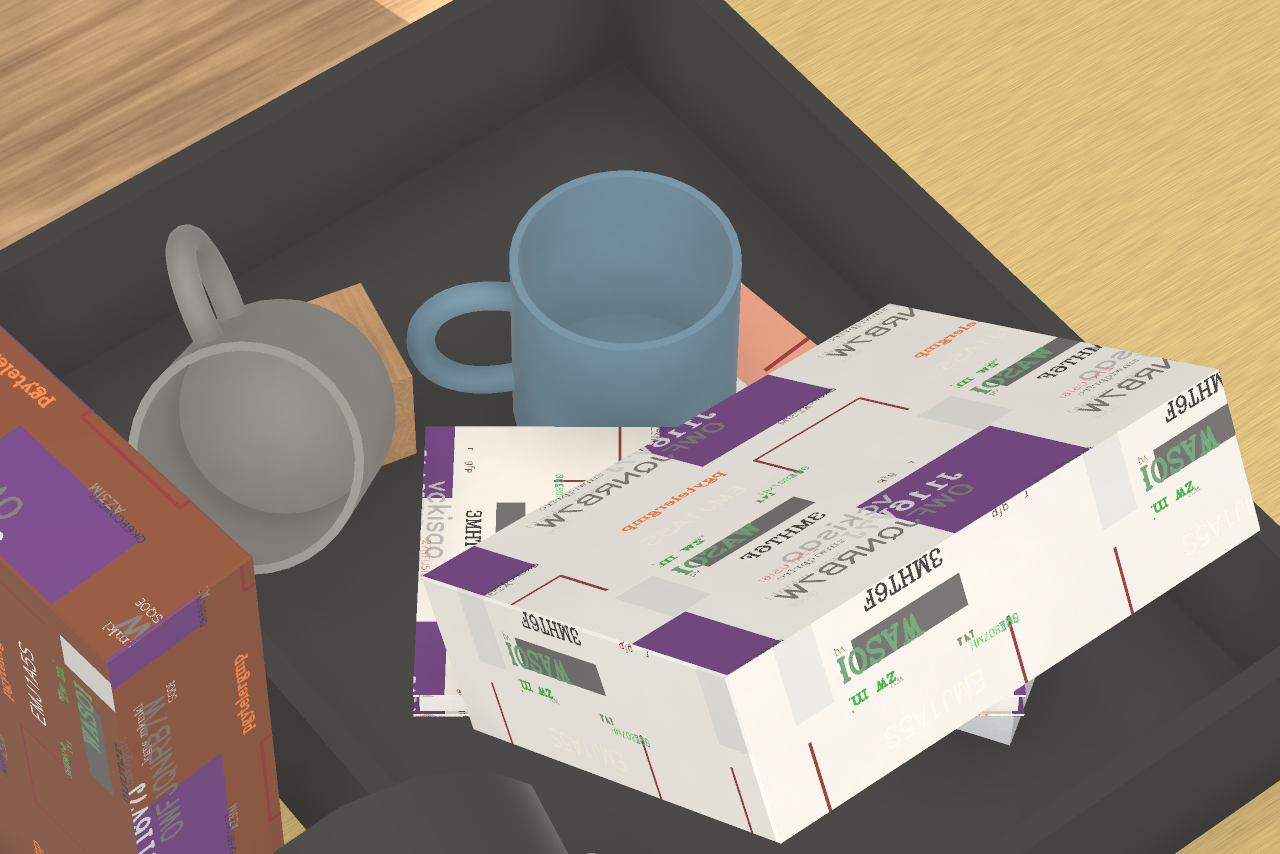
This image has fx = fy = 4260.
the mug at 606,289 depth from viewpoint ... 1.54 m
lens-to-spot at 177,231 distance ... 1.40 m
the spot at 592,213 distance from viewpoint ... 1.50 m
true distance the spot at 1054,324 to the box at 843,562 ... 0.23 m
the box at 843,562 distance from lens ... 1.26 m
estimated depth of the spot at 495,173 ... 1.59 m
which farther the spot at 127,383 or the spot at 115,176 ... The spot at 115,176
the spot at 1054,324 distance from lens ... 1.46 m
